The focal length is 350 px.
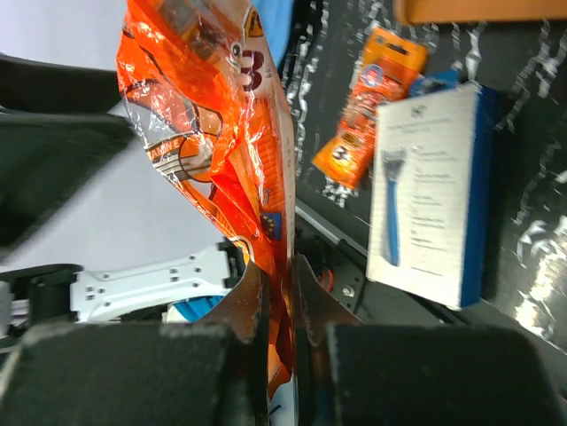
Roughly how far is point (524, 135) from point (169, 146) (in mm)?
287

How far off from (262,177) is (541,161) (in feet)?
0.860

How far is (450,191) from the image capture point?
297mm

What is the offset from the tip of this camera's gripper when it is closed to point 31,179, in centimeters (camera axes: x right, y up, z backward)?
(-11.3, 3.6, -0.5)

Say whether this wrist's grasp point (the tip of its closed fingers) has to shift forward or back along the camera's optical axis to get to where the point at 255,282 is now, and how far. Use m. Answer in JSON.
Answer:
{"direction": "back", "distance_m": 0.043}

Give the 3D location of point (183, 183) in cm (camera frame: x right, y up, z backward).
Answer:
(-3.4, 1.1, -11.4)

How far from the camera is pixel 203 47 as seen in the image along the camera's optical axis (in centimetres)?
10.2

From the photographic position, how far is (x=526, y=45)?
10.83 inches

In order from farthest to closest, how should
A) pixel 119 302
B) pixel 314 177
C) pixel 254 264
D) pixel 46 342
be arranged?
pixel 314 177 > pixel 119 302 > pixel 254 264 > pixel 46 342

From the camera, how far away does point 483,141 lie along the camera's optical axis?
11.33 inches

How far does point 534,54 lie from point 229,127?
286 millimetres

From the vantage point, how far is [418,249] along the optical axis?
32.5 centimetres

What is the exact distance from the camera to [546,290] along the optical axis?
0.267m

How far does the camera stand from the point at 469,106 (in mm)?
281

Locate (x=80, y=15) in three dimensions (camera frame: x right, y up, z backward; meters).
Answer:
(-0.308, 0.299, -0.511)

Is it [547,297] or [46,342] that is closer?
[46,342]

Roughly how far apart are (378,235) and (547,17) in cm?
22.2

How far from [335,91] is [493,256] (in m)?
0.301

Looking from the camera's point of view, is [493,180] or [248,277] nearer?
[248,277]

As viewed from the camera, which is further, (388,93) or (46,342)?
(388,93)

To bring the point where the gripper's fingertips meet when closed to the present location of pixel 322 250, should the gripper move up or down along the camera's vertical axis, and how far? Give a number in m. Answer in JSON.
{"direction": "down", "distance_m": 0.028}

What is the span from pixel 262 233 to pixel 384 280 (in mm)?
282

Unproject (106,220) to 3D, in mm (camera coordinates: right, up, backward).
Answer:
(-344, -7, -658)

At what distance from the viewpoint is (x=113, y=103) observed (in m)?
0.238

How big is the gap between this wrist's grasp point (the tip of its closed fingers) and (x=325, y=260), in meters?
0.352

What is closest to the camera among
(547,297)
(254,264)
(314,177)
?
(254,264)

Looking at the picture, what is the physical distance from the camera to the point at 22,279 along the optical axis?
0.411m
